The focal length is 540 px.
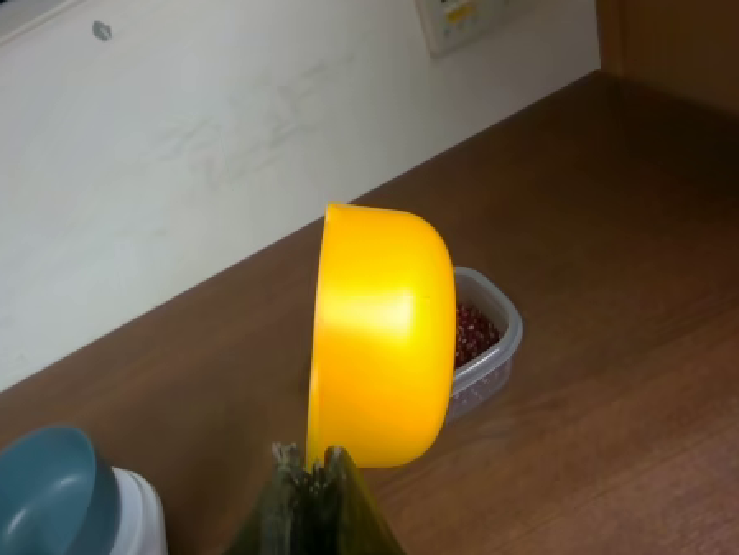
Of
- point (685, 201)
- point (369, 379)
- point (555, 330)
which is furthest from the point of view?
point (685, 201)

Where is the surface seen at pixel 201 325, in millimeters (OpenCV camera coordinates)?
(-218, 62, 677)

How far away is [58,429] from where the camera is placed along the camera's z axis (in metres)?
0.461

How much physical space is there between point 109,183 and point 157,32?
0.187 m

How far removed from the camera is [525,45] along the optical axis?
0.744 metres

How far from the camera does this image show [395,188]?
2.481 ft

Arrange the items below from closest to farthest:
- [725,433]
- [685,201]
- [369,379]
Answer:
[369,379], [725,433], [685,201]

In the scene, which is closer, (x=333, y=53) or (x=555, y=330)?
(x=555, y=330)

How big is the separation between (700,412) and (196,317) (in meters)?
0.550

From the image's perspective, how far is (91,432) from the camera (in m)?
0.597

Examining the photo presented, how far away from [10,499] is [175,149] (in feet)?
1.357

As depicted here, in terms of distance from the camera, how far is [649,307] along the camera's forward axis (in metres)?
0.491

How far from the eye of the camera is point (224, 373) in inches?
23.62

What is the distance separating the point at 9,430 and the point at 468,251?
62.0 cm

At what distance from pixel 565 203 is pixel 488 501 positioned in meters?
0.354

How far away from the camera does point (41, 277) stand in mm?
651

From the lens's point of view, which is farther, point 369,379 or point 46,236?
point 46,236

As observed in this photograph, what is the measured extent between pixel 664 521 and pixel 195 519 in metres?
0.373

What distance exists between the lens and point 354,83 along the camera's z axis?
2.229 ft

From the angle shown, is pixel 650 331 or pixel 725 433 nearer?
pixel 725 433

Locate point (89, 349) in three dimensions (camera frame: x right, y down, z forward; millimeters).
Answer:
(-394, 102, 718)

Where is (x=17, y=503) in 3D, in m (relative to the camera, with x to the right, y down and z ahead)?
(-0.332, 0.213, 0.471)

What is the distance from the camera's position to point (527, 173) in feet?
2.241
